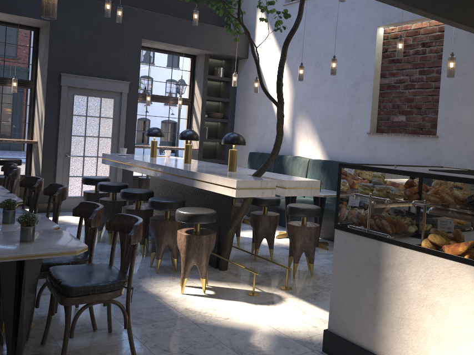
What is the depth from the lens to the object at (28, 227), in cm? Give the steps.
Edge pixels: (27, 211), (27, 242)
Actual size parallel to the image plane ~ 17.4 cm
Size in pixels = 242 - 211 = 31 px
Focal length ~ 490 px
Distance from the camera = focal length * actual size / size in pixels = 490 * 17.4 / 31 = 275.0 cm
